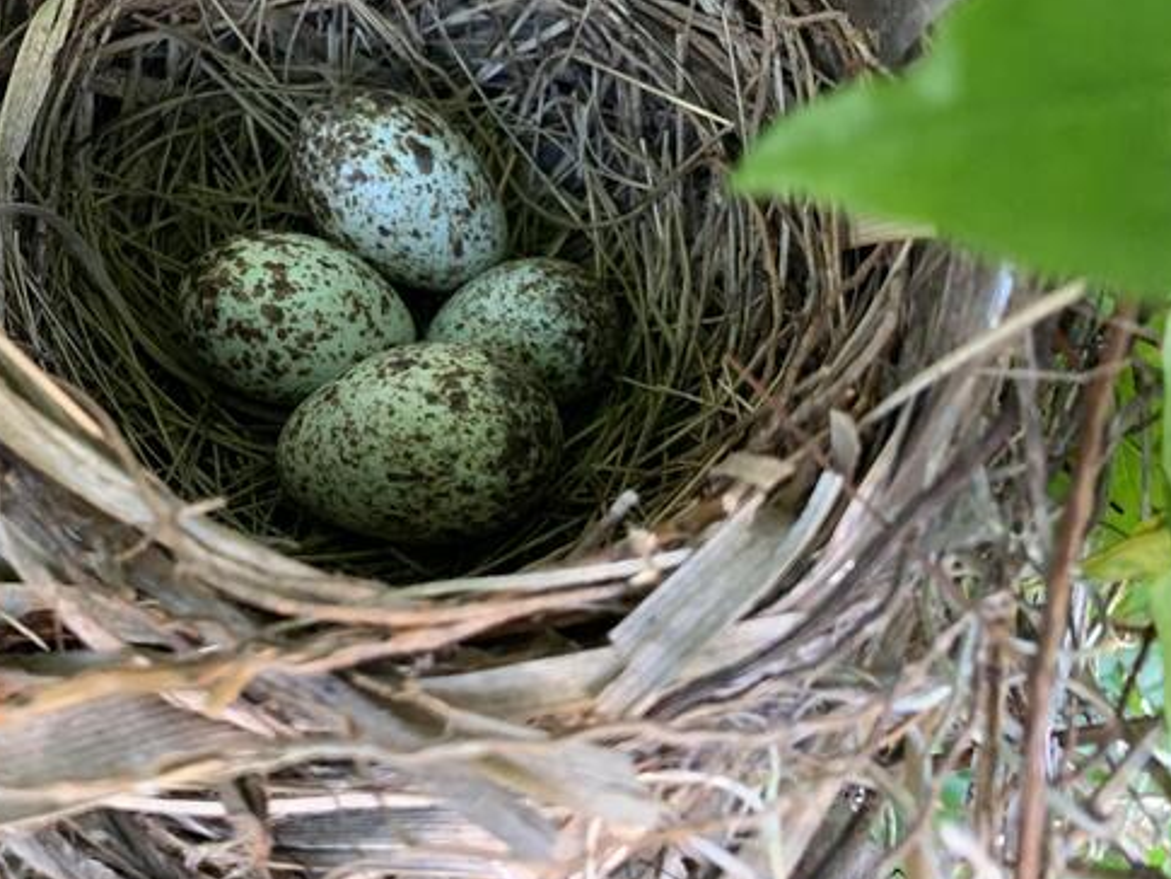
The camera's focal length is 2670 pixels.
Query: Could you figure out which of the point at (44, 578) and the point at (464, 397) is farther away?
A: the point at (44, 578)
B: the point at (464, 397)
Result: B: the point at (464, 397)
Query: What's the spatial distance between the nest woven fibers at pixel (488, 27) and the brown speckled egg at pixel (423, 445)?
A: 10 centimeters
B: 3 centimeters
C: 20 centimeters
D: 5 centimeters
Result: D: 5 centimeters
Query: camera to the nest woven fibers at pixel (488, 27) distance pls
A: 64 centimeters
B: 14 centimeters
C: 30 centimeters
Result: C: 30 centimeters
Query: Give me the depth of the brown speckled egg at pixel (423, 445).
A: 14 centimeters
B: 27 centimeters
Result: B: 27 centimeters
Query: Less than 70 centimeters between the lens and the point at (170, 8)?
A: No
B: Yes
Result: B: Yes
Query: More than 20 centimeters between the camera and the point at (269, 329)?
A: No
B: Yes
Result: B: Yes
